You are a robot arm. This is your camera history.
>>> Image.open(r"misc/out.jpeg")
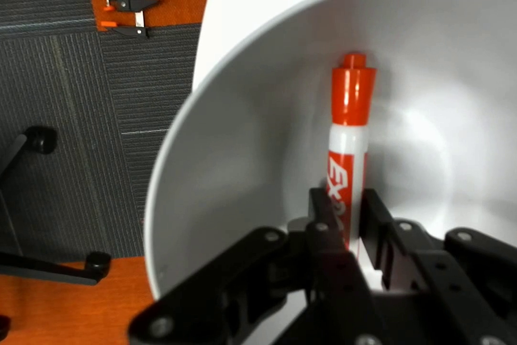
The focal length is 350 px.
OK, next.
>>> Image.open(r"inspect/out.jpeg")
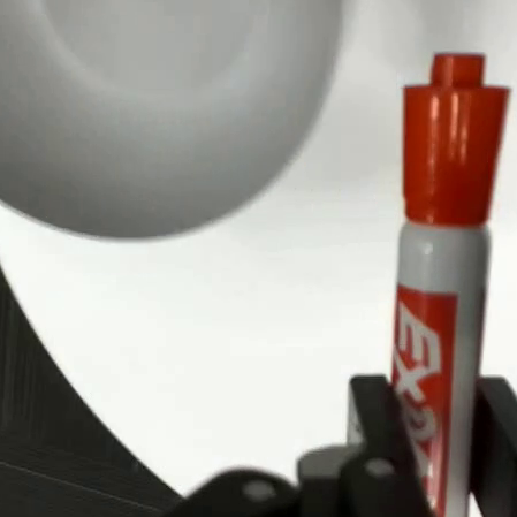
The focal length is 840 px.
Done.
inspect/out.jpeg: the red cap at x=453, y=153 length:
3 centimeters
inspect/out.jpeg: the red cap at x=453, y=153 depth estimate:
14 centimeters
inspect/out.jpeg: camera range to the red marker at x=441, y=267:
15 centimeters
